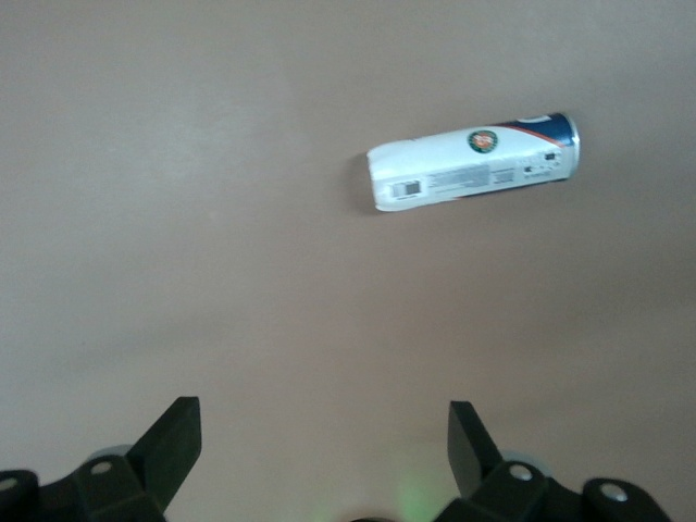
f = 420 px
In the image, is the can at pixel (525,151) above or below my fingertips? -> Above
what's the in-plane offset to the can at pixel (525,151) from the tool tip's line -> Right 0.187 meters / up 0.154 meters
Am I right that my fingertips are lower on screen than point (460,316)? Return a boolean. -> True
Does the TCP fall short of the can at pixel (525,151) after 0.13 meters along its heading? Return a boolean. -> True
